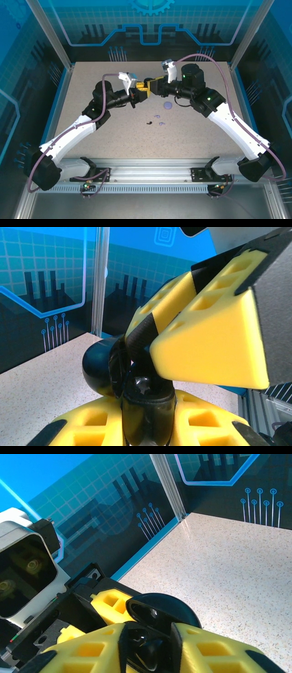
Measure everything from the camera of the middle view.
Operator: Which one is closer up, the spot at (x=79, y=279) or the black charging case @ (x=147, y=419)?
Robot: black charging case @ (x=147, y=419)
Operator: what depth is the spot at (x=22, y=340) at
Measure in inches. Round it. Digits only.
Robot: 23
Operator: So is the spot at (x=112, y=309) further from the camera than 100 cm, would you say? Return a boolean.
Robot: false
